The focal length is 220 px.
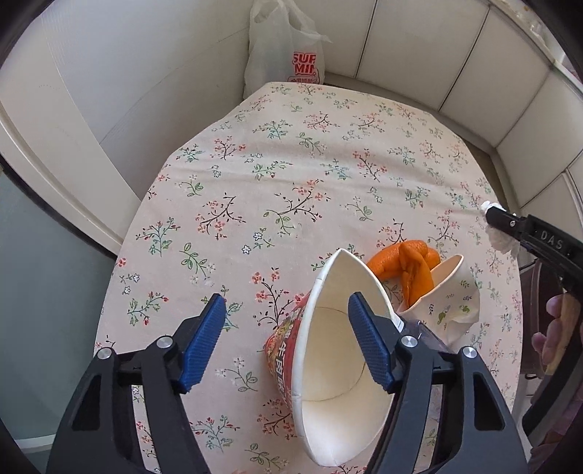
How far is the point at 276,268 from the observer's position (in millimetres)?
218

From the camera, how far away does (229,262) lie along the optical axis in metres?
0.22

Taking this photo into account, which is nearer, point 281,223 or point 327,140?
point 281,223

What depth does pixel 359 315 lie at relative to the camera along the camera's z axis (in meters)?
0.10

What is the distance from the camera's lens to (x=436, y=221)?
0.837 ft

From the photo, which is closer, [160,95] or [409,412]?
[409,412]

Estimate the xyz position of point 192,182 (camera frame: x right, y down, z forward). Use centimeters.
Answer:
(-11.7, -7.2, 25.3)

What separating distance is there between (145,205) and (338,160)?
0.26 meters

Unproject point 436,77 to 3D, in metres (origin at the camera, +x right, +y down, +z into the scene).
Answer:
(0.601, -0.660, 0.563)

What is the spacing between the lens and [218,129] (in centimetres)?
31.1

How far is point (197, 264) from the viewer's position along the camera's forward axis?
0.21m

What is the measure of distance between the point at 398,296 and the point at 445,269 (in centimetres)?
5.9

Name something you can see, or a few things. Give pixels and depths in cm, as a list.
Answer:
- crumpled paper cup (448, 303): 17.6 cm
- tipped noodle cup (335, 365): 18.4 cm

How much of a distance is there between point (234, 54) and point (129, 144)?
465 mm

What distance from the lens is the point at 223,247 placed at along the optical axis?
0.733 ft

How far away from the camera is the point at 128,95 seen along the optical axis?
0.24m

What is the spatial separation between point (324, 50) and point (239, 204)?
0.83 meters

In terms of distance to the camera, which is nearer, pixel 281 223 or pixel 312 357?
pixel 312 357
